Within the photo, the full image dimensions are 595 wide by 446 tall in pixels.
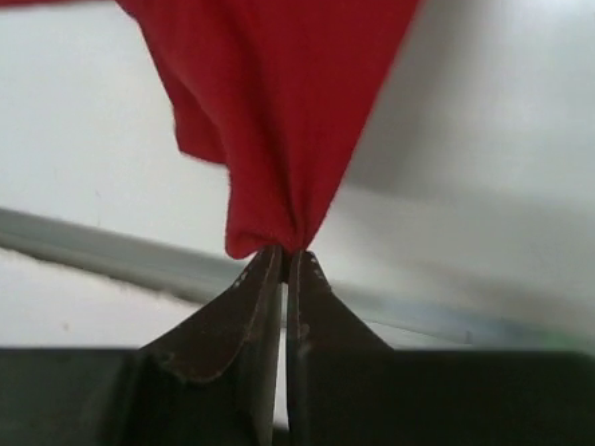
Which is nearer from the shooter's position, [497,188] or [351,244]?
[497,188]

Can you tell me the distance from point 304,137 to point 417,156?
0.211ft

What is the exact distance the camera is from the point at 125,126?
1.003 feet

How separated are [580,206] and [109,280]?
0.927ft

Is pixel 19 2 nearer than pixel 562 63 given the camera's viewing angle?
No

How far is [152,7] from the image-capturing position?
232 mm

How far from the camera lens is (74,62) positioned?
1.007 feet

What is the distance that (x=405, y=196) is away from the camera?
0.247 m

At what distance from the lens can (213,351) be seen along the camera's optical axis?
7.7 centimetres

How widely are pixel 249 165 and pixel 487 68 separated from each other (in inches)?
4.20

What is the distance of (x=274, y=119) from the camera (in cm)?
20.6

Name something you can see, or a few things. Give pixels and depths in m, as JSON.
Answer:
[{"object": "red t-shirt", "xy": [282, 74], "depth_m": 0.204}]

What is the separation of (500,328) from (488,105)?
0.346ft

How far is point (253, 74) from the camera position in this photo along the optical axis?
0.208 m

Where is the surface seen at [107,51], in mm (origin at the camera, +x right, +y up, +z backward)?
(-107, 97, -294)

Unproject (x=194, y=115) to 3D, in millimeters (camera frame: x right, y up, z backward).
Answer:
(-47, 49, -238)

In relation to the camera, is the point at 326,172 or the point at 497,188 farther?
the point at 497,188

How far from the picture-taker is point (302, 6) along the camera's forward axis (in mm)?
200
